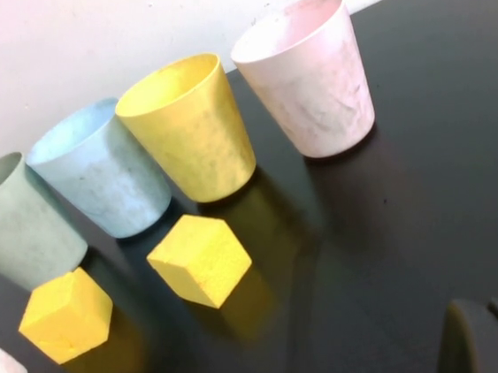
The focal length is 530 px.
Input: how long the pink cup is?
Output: About 0.097 meters.
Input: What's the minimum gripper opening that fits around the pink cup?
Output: About 0.059 meters.
